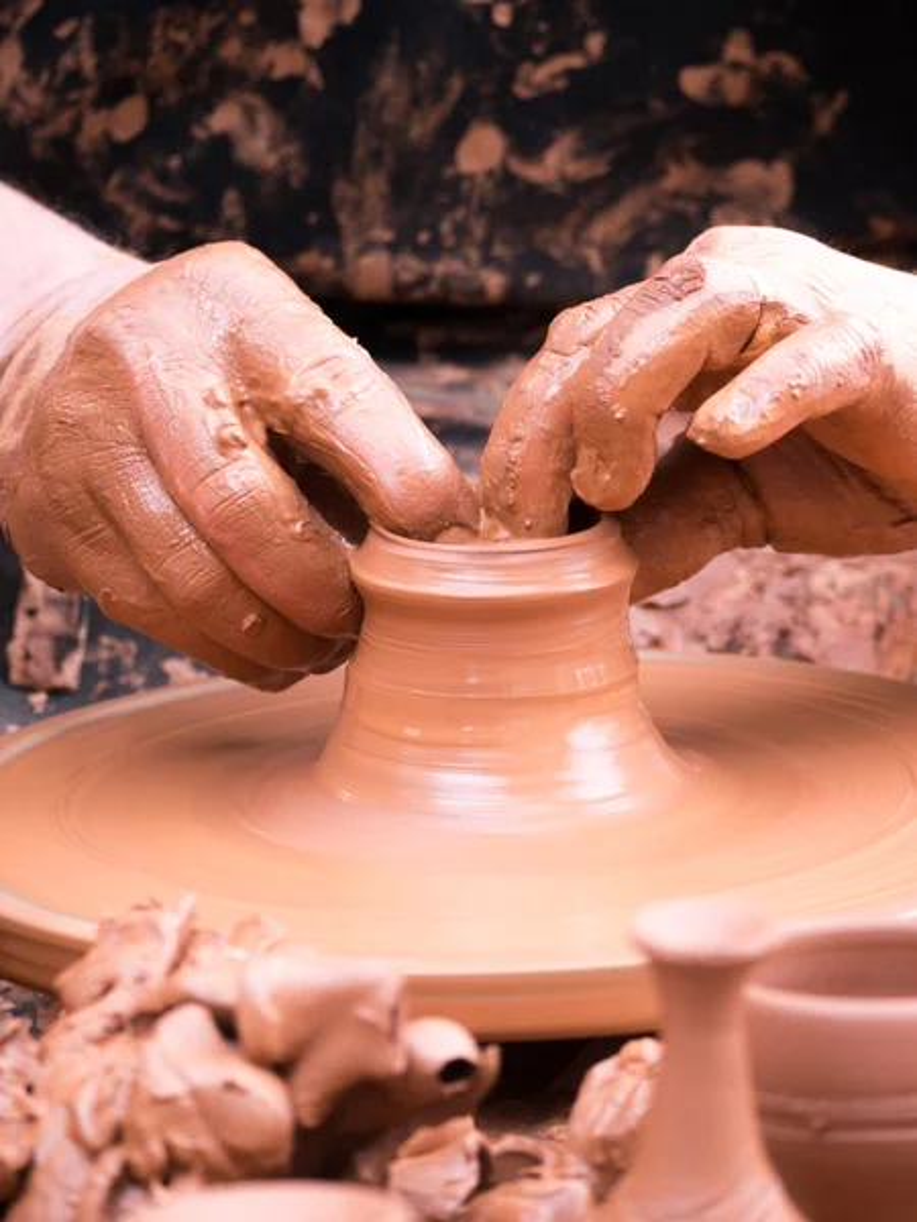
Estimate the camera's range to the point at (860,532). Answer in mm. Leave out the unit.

918

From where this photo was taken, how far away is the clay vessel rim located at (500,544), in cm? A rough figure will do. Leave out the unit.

82

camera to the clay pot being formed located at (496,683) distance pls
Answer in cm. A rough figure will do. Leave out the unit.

82

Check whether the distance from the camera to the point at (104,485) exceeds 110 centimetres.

no

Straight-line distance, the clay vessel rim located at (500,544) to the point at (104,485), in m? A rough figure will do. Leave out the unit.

0.13

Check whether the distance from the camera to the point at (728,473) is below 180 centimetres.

yes

